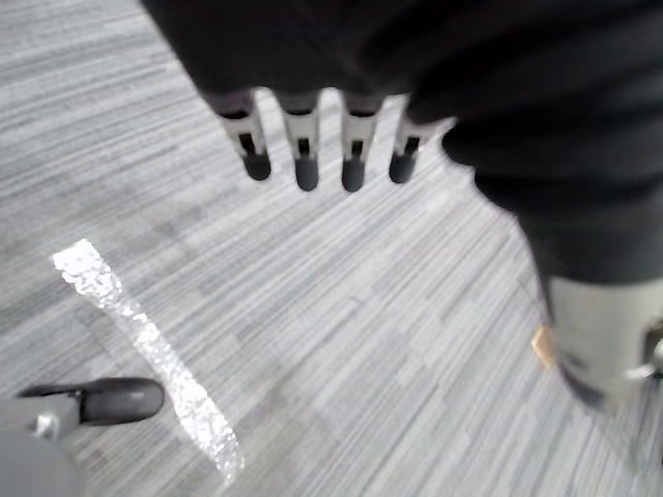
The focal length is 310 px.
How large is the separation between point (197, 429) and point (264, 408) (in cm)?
11.2

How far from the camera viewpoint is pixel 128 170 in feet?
1.82

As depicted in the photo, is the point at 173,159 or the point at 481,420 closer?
the point at 173,159

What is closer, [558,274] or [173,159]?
[558,274]

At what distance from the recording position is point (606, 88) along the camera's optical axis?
62 millimetres

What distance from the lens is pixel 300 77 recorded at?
0.08m

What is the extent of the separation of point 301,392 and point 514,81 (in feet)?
2.06

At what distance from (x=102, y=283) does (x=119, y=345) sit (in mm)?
104

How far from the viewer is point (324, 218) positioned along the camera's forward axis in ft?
2.35

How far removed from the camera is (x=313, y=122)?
12.4 centimetres

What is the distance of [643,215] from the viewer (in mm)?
96

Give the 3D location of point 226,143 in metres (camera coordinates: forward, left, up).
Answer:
(0.647, 0.235, 0.237)

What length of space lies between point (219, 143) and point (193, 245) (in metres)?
0.22

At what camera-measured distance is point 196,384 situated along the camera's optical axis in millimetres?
533

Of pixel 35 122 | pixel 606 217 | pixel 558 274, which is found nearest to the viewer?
pixel 606 217

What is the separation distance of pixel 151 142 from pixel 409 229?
23.64 inches

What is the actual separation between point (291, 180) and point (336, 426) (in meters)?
0.52

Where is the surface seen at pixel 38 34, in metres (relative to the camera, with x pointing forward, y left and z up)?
(0.535, 0.527, 0.391)

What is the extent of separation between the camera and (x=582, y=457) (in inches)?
36.71

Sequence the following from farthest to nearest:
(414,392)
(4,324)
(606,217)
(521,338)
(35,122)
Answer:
(521,338)
(414,392)
(35,122)
(4,324)
(606,217)

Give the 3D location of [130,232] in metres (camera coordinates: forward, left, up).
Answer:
(0.537, 0.359, 0.044)

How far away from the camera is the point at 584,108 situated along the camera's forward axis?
0.264 feet

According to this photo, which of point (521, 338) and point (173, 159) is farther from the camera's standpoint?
point (521, 338)
